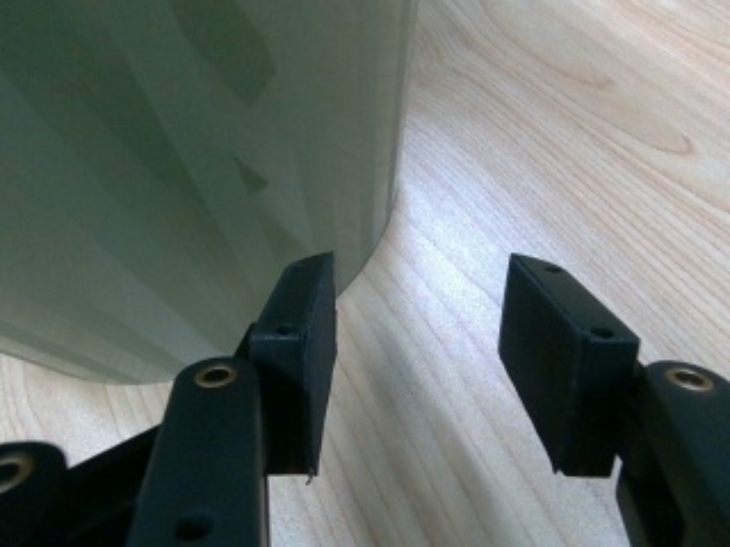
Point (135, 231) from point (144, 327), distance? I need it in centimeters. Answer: approx. 3.7 centimeters
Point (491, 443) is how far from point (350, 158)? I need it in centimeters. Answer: approx. 8.5 centimeters
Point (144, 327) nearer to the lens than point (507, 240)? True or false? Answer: true
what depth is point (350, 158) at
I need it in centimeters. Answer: approx. 12.3 centimeters
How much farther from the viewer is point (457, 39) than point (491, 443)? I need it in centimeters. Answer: approx. 8.4 centimeters
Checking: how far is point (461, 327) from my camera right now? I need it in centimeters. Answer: approx. 15.2 centimeters
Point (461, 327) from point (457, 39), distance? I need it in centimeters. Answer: approx. 13.8 centimeters
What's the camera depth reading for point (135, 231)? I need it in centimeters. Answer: approx. 9.6 centimeters
